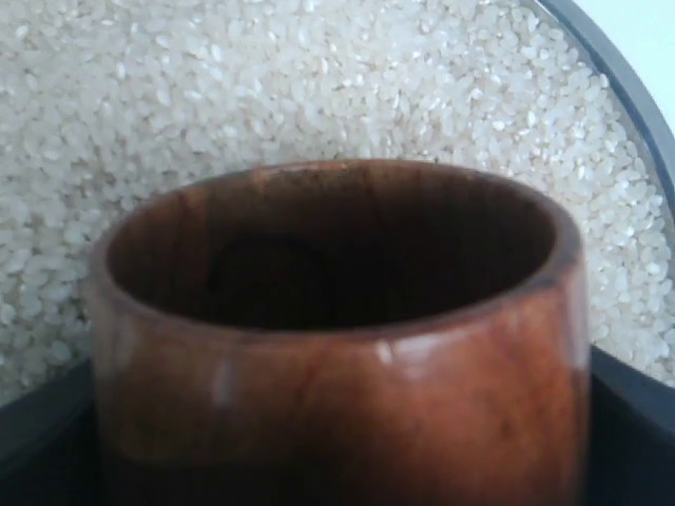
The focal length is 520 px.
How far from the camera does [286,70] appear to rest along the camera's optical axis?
0.423 ft

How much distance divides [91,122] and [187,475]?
8.7 centimetres

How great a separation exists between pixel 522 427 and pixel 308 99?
9.1cm

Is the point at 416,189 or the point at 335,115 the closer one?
the point at 416,189

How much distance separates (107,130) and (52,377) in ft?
0.181

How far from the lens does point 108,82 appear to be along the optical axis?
0.122 m

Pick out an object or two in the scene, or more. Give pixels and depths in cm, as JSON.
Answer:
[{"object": "empty cup", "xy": [338, 349], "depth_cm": 5.6}, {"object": "rice", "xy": [212, 95], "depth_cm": 12.5}]

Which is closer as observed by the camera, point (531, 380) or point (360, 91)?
point (531, 380)

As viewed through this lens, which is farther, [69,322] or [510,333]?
[69,322]

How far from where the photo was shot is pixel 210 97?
0.124 m

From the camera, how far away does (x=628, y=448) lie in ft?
0.246

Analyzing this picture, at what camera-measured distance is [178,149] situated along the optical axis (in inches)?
4.78

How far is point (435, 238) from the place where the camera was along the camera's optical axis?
107 millimetres

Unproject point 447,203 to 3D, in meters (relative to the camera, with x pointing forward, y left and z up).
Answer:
(0.103, -0.022, 0.005)

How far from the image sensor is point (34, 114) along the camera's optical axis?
11.8 cm

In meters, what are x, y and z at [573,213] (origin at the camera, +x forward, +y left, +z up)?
(0.133, -0.060, 0.004)

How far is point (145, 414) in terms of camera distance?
6.4cm

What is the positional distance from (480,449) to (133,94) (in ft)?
0.346
